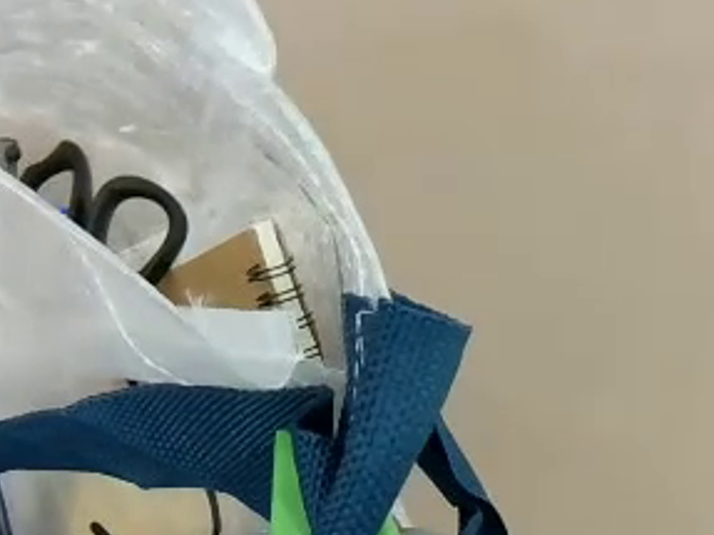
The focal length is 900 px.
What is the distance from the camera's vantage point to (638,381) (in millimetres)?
497

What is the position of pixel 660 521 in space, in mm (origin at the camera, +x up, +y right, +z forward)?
(-148, 176, 490)

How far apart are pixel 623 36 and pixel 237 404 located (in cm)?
46.2

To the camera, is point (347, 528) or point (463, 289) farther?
point (463, 289)

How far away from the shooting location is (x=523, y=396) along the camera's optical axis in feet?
1.51

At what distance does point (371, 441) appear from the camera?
0.405 ft

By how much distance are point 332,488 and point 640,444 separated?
0.41 m

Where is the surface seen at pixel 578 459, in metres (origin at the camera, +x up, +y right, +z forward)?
(-0.103, 0.119, 0.470)

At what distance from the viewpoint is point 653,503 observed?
0.49 metres

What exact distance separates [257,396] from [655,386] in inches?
16.08

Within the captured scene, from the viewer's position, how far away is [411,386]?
0.13 m

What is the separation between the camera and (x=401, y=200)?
1.457ft

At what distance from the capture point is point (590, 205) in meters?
0.50

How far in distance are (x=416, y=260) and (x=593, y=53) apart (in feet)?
0.60

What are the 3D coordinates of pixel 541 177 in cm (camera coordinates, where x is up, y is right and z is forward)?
(4.9, 10.1, 48.6)

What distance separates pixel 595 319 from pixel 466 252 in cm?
9.1

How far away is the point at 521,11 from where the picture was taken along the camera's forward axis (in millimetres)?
498

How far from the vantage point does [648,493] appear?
1.601 feet

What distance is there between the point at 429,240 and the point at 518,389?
0.09 metres

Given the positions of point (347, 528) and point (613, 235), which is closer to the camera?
point (347, 528)
